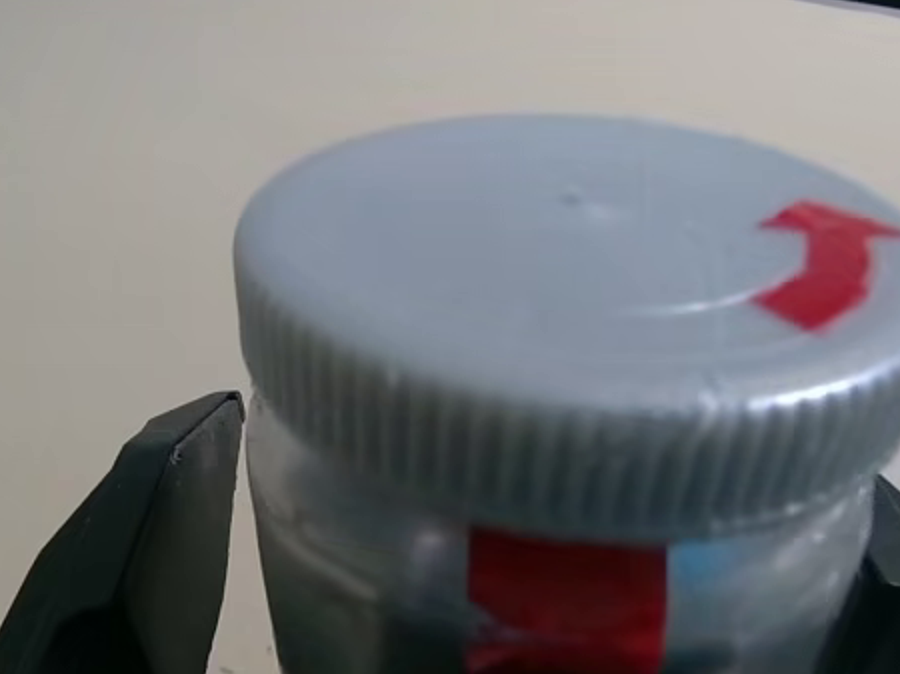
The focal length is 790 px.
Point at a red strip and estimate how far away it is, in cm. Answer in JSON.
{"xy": [577, 609], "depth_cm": 6.3}
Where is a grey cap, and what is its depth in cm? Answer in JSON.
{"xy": [613, 397], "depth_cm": 5.6}
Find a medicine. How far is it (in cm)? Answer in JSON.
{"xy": [639, 517], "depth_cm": 6.0}
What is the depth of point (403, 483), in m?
0.063
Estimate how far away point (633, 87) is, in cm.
47.3
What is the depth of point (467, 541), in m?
0.065
